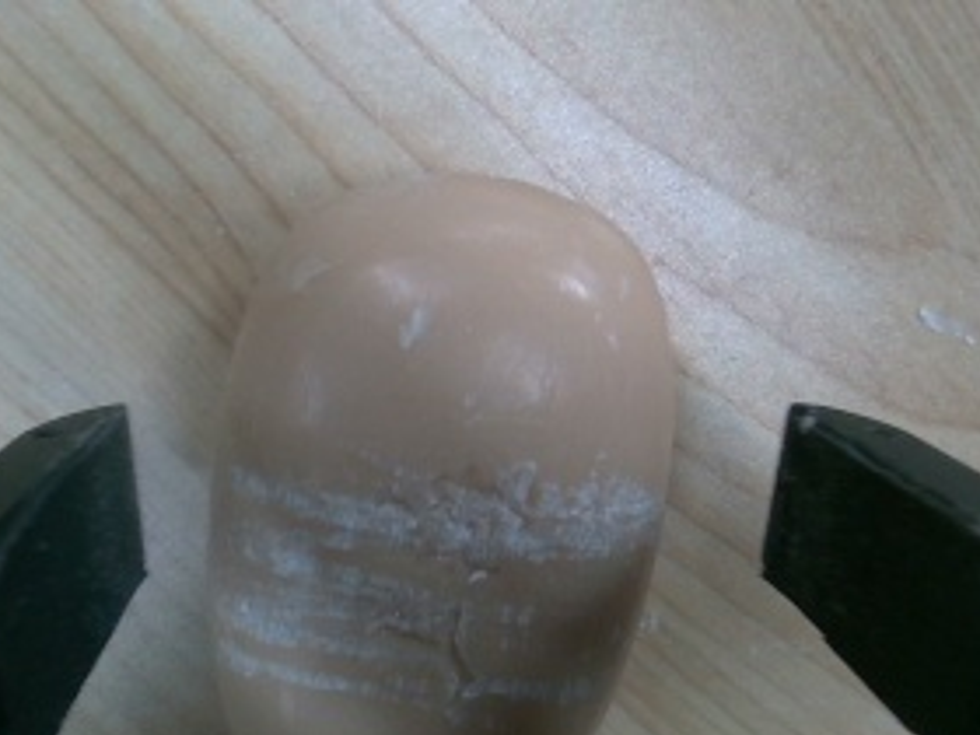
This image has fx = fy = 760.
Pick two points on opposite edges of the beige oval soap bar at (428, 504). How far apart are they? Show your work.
Actual size: about 4.5 cm
Edge pixels: (219, 475), (655, 537)
Size in the image = sqrt((655 - 219)^2 + (537 - 475)^2) = 440 px
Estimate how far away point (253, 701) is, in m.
0.081
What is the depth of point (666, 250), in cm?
10.6
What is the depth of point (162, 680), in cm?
12.1
